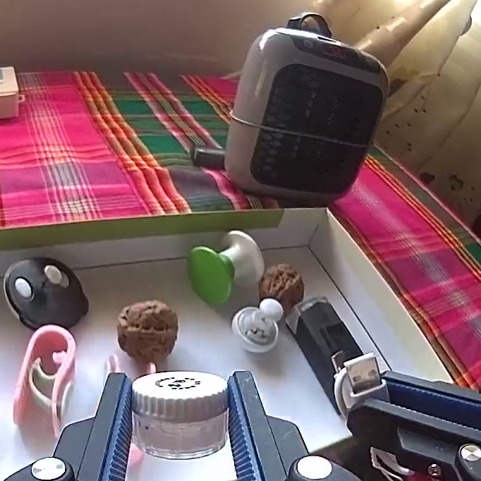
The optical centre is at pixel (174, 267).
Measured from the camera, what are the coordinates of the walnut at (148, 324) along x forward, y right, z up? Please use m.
0.196, -0.013, -0.023
